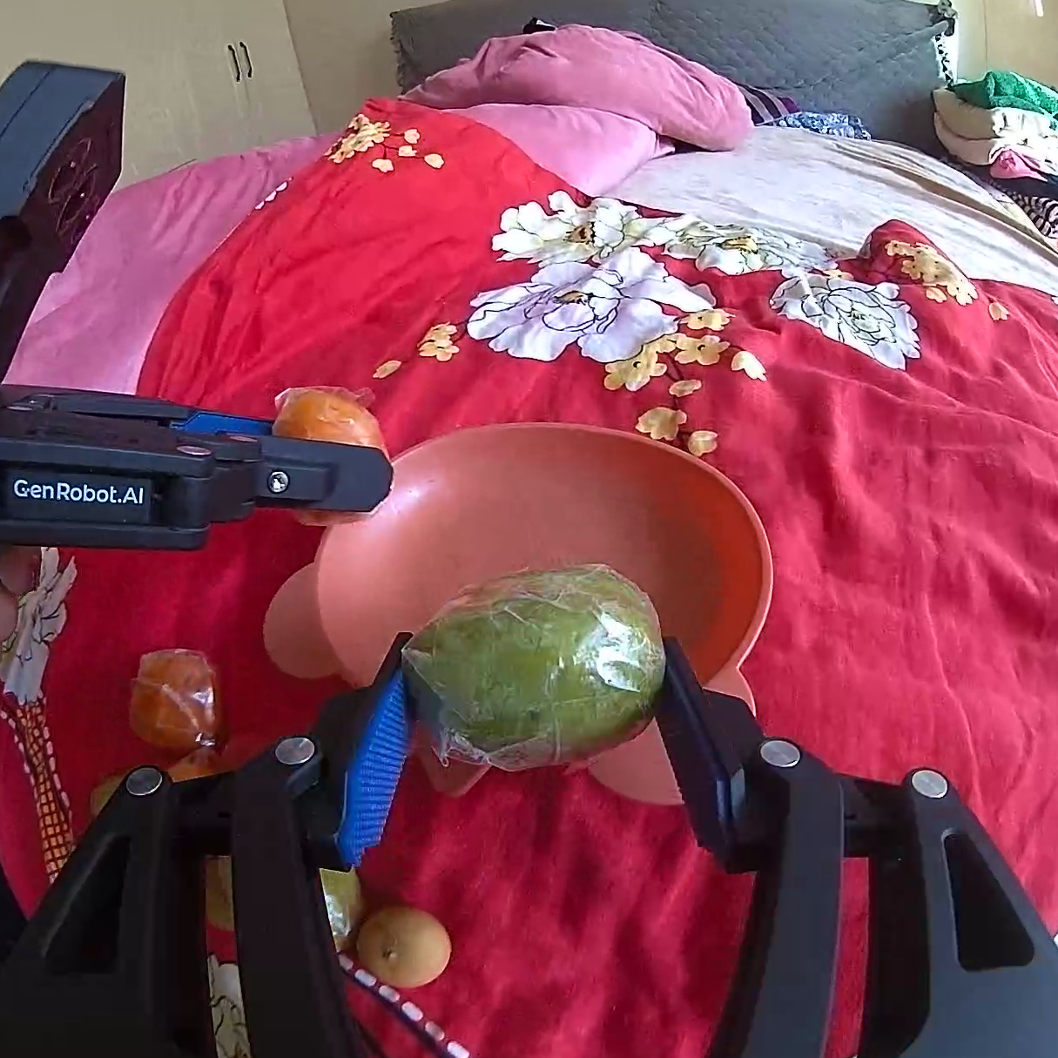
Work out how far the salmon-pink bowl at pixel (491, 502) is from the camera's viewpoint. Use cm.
I'd estimate 21.4 cm.
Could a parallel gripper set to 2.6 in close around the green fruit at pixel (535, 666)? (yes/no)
yes
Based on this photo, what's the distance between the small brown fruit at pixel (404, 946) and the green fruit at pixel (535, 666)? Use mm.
Approximately 93 mm.
